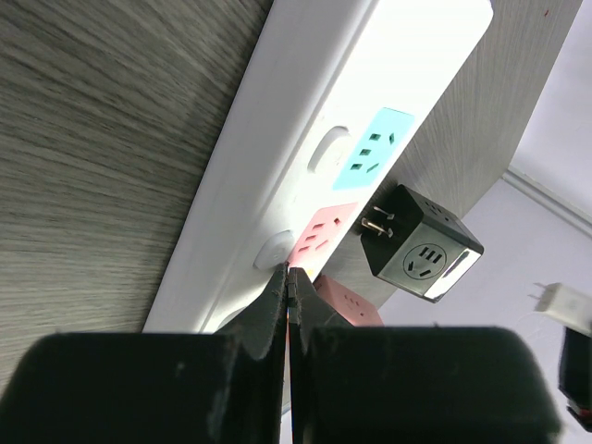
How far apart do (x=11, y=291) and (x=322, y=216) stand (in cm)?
10.3

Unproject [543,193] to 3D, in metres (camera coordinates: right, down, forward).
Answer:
(0.529, -0.065, 0.771)

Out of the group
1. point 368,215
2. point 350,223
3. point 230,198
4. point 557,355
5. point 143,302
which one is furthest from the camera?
point 557,355

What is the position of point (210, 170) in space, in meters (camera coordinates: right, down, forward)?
(-0.029, -0.018, 0.121)

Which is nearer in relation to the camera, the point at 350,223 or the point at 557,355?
the point at 350,223

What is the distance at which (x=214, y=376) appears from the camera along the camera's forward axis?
0.032 m

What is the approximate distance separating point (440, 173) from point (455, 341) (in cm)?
36.5

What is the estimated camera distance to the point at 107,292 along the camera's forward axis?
13.1 cm

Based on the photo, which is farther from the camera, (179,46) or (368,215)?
(368,215)

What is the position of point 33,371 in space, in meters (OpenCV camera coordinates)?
(-0.023, 0.013, 0.032)

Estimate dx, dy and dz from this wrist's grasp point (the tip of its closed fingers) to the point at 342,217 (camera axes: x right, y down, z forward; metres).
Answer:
(0.024, -0.021, 0.012)

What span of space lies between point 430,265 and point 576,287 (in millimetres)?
684

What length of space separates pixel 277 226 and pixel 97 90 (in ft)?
0.218

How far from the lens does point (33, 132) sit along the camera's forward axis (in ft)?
0.256

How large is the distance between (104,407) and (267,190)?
0.085 m

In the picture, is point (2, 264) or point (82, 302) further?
point (82, 302)

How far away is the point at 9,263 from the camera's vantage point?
9.5 centimetres

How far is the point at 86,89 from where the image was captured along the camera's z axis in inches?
3.13

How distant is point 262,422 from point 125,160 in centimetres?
7.6

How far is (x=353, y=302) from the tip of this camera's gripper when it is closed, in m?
0.164

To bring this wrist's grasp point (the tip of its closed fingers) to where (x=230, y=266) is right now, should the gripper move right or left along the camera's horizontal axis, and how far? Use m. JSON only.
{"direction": "left", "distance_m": 0.019}

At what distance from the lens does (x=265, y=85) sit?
10.3cm

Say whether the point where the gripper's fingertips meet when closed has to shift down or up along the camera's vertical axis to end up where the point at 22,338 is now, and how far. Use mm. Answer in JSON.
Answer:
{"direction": "down", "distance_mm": 19}

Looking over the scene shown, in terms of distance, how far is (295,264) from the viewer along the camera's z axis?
159 mm

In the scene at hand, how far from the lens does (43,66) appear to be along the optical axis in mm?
71

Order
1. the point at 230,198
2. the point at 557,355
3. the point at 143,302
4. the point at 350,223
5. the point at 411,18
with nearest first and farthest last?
the point at 411,18 → the point at 230,198 → the point at 143,302 → the point at 350,223 → the point at 557,355

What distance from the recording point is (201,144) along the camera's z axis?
11.5 cm
